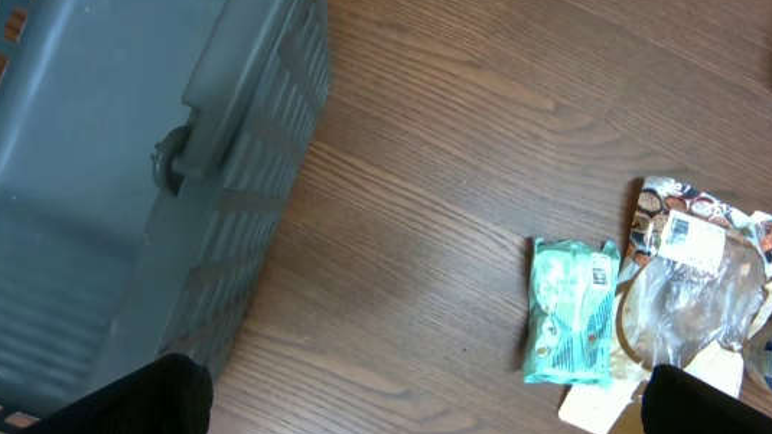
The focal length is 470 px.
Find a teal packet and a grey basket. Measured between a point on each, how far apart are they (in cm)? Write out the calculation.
Teal packet: at (575, 271), depth: about 38.9 cm
Grey basket: at (142, 59), depth: about 38.2 cm
Difference in the image plane: about 39.8 cm
Depth difference = 38.9 - 38.2 = 0.7 cm
Total distance = sqrt(difference in the image plane^2 + depth difference^2) = sqrt(39.8^2 + 0.7^2) = 39.8 cm
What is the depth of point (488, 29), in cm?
41.4
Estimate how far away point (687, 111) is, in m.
0.420
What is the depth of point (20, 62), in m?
0.359
